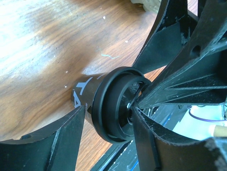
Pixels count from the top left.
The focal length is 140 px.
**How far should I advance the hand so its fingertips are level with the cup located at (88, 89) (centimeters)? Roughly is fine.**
2

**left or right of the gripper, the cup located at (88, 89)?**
left

